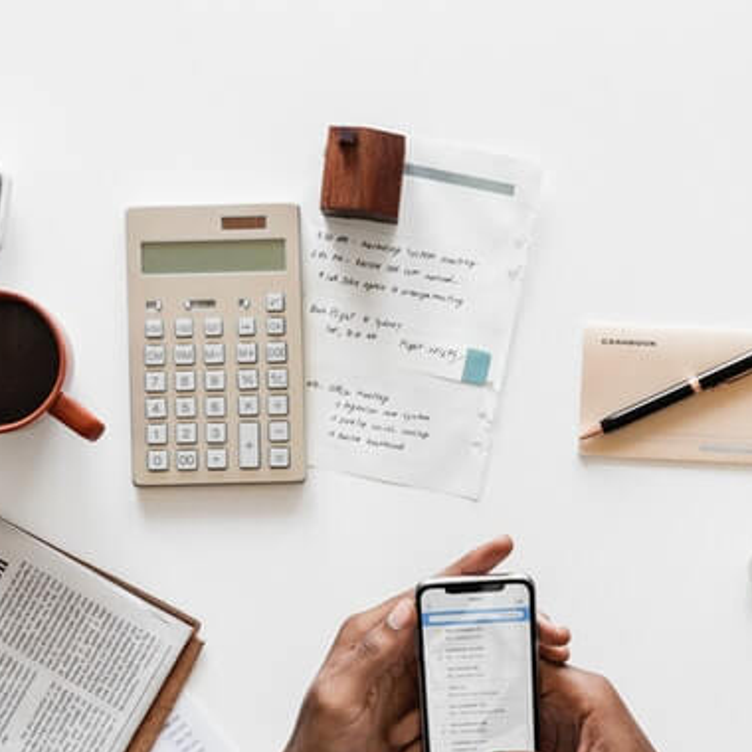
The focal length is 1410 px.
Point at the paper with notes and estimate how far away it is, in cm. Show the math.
Position in the image: (418, 321)
Opposite edges: (375, 475), (462, 147)
Apparent span = sqrt((462 - 375)**2 + (475 - 147)**2) = 339 px
Physical span ~ 21.3 cm
Distance from the camera = focal length * physical span / apparent span = 1410 * 21.3 / 339 = 88.6 cm
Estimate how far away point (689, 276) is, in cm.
88.6
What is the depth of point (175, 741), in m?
0.883
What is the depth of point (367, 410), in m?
0.886
